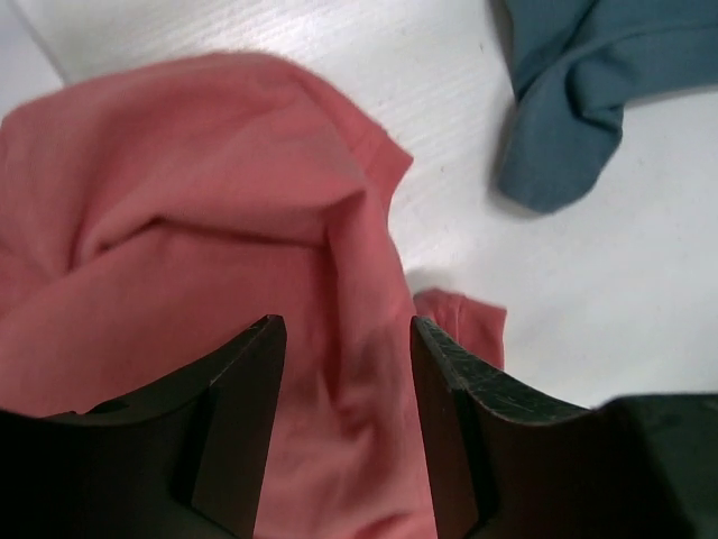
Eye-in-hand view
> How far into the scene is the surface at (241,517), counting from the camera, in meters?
0.099 m.
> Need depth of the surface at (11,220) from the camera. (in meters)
0.140 m.
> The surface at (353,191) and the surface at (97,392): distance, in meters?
0.110 m.
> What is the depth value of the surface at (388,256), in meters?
0.161 m.
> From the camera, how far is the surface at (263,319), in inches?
5.4 in.
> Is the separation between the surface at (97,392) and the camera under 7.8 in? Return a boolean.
True
